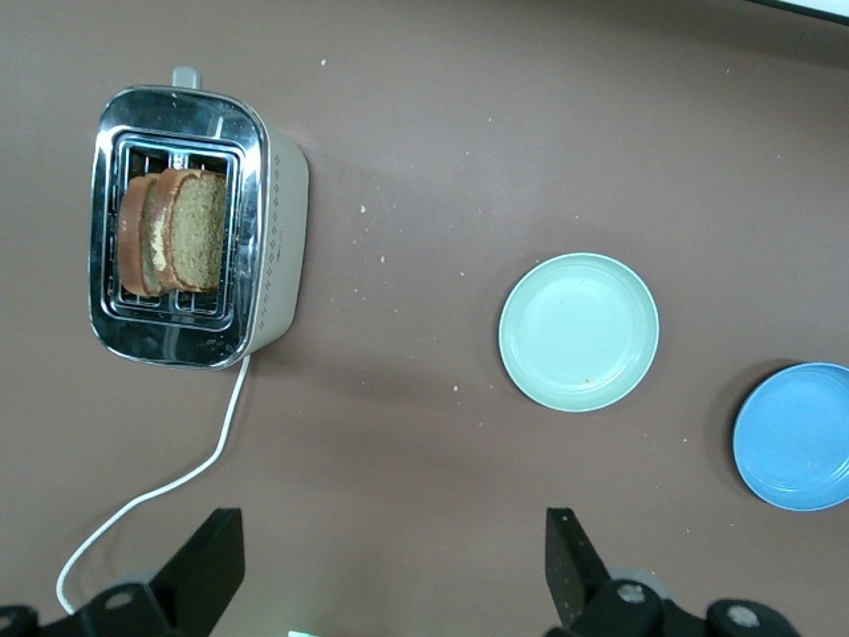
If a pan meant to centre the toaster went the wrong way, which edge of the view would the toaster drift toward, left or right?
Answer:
Left.
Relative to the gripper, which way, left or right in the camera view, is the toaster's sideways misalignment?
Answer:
Left.
